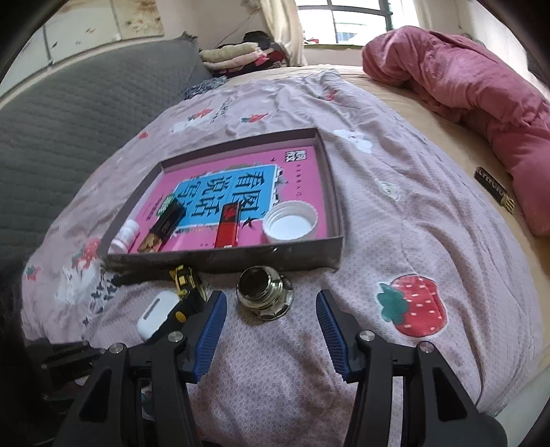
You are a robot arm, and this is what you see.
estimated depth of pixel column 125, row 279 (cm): 21
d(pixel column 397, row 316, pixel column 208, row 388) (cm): 15
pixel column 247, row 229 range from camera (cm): 22
